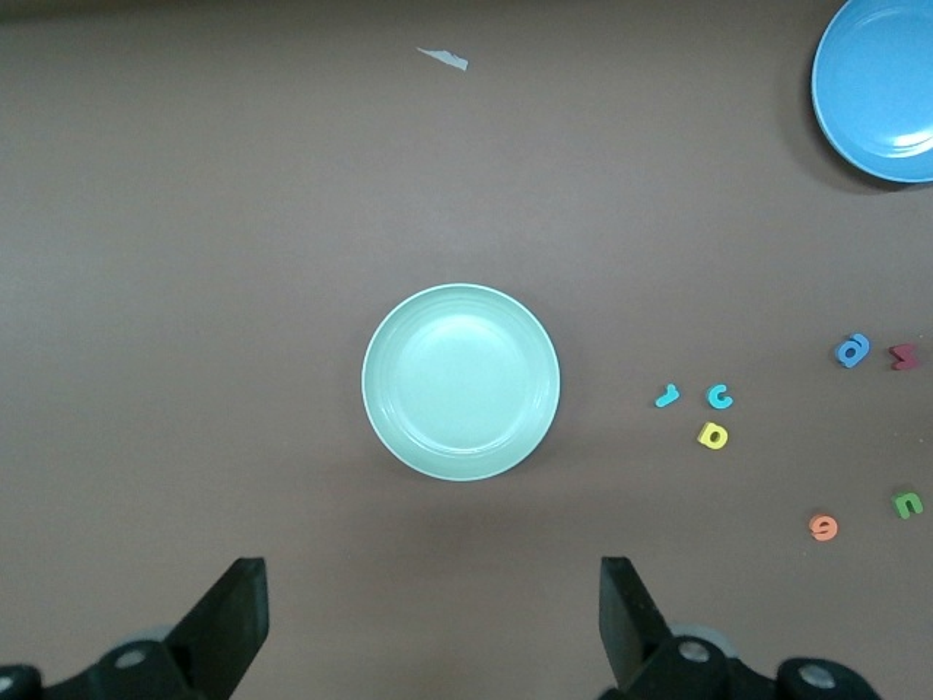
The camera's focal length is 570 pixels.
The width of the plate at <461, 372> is 8 inches.
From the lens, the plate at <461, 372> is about 23 inches away.
